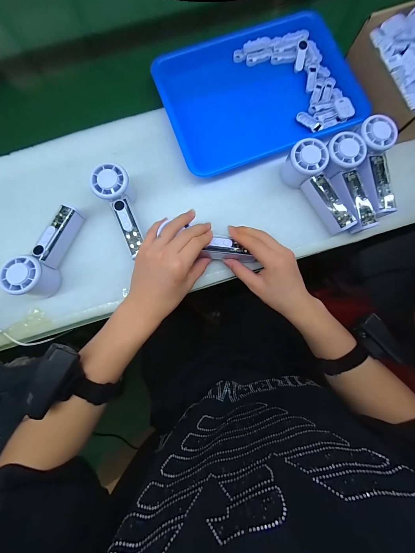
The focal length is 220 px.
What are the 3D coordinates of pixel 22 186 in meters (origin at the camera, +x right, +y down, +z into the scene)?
(-0.385, -0.190, 0.449)

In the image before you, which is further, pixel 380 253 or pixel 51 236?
pixel 380 253

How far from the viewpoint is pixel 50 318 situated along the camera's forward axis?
362 mm

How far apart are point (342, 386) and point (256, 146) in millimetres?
429

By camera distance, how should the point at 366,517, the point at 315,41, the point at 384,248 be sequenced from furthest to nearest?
the point at 384,248
the point at 315,41
the point at 366,517

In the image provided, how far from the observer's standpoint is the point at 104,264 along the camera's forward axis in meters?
0.390

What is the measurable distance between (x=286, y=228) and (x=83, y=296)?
361 mm

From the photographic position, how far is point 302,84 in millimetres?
417

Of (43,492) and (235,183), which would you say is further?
(235,183)

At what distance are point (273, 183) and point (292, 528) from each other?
530 millimetres

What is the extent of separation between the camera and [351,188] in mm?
358

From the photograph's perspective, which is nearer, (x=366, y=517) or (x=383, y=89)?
(x=366, y=517)

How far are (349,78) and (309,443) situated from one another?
1.901 feet

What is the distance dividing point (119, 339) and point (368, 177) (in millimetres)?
451

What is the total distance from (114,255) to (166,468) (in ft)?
1.022

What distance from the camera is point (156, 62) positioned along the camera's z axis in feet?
1.263

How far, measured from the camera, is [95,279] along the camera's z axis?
0.382 meters

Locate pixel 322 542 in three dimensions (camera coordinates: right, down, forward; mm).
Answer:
(156, 362, 327)

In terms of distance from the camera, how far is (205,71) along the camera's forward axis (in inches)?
16.38

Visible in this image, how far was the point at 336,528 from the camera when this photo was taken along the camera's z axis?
1.086ft

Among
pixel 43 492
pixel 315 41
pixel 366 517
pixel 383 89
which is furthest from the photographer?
pixel 315 41

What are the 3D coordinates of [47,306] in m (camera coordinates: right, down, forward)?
(-0.264, 0.049, 0.367)

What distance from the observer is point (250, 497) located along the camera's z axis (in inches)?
7.73
